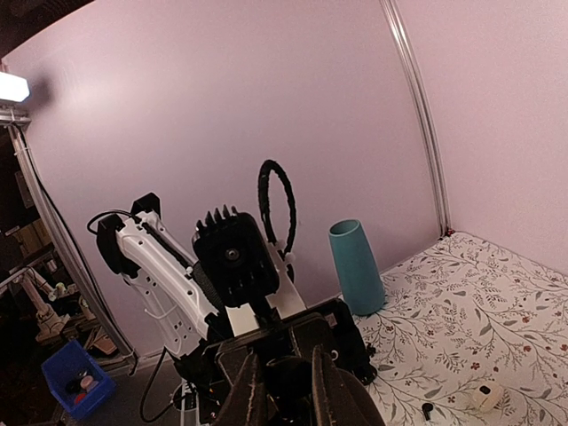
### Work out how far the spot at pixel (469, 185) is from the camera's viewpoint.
approximately 72.0 centimetres

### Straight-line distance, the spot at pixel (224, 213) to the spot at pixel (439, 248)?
approximately 78.9 centimetres

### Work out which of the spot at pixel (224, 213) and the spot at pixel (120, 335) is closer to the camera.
the spot at pixel (224, 213)

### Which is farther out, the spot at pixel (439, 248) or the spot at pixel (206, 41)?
the spot at pixel (439, 248)

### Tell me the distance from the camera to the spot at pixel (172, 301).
approximately 46.3 centimetres

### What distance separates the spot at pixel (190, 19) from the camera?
approximately 58.8 centimetres

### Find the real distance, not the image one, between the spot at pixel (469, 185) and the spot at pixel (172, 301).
approximately 76.8 centimetres

